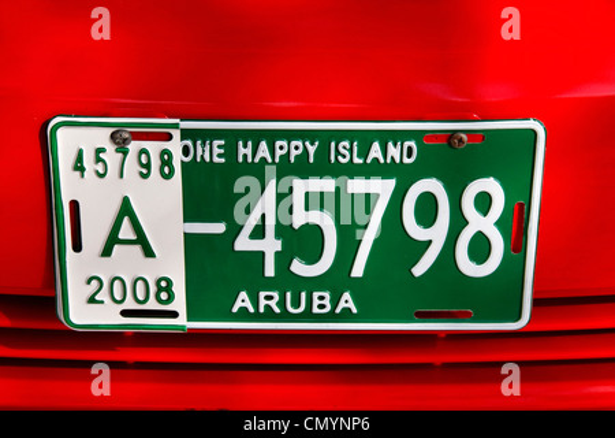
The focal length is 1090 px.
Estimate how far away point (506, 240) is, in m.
0.686
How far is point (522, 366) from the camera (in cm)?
74.0
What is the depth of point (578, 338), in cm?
74.0
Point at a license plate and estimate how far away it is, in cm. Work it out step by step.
Position in the image: (294, 223)
Edges: (56, 223), (536, 223)
Apparent size = 536 - 56 = 480 px
Physical size ≈ 29.8 cm
Distance from the camera = focal length · physical size / apparent size = 1090 · 29.8 / 480 = 67.7 cm
